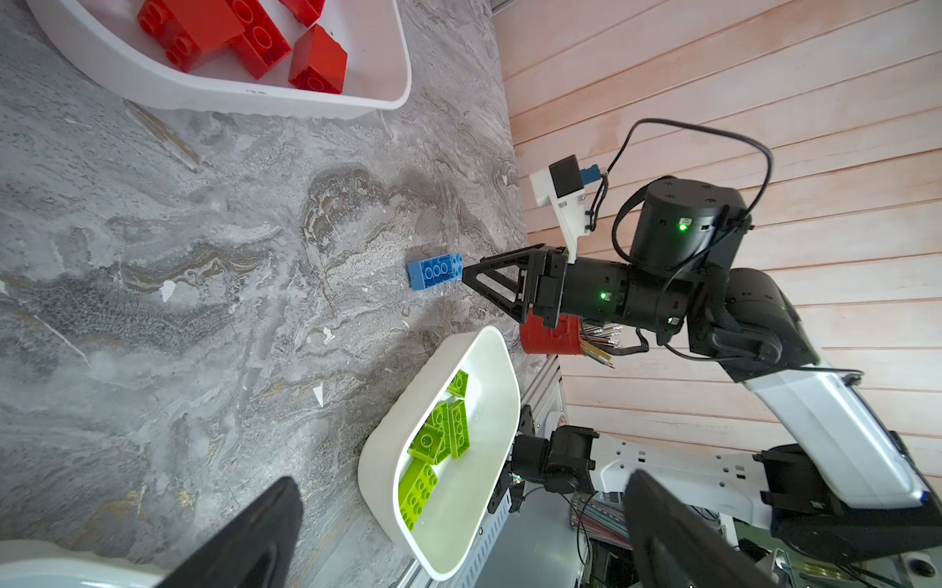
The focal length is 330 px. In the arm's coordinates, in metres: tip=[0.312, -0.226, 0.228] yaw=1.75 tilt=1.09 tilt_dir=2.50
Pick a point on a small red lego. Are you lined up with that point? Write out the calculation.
Small red lego: pixel (191, 27)
Where the gripper would land if it went straight down: (187, 426)
Gap right in the picture ~ -0.039 m
Gap up in the picture ~ 0.224 m
Picture right, in the arm's axes = (cos(yaw), sin(yaw)) = (cos(1.75), sin(1.75)) = (-0.178, 0.984)
Picture up, in the arm's axes = (-sin(yaw), cos(yaw)) = (-0.984, -0.178)
Move = gap right * picture right + gap up * picture up = -0.039 * (-0.178, 0.984) + 0.224 * (-0.984, -0.178) = (-0.213, -0.078) m
Goal = tip + move = (0.312, -0.226) + (-0.213, -0.078) = (0.099, -0.304) m
Distance to move = sqrt((-0.213)**2 + (-0.078)**2) = 0.227 m
Lined up (within 0.02 m)? 0.227 >= 0.02, so no
